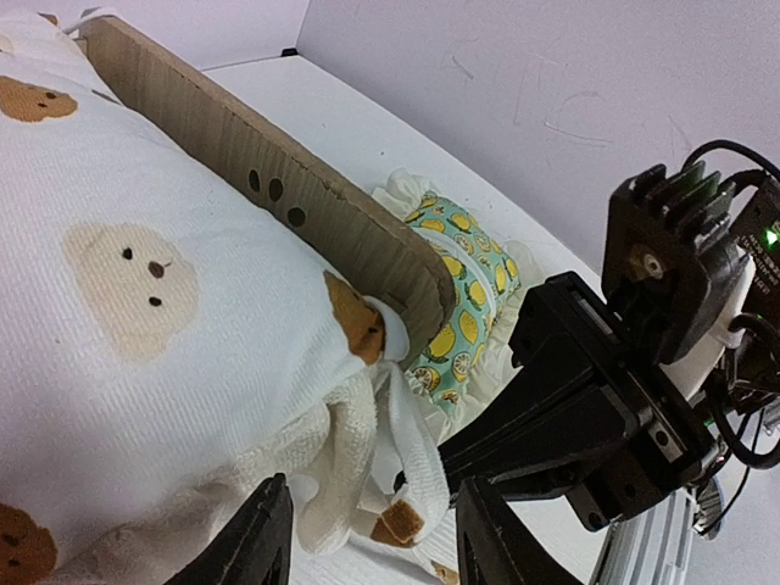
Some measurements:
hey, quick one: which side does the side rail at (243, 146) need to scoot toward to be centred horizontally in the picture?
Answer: right
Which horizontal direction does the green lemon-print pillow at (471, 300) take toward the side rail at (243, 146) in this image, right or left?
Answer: left
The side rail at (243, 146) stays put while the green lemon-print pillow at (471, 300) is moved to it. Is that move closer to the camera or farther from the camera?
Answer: closer
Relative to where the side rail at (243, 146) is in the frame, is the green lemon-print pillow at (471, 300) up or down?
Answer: down
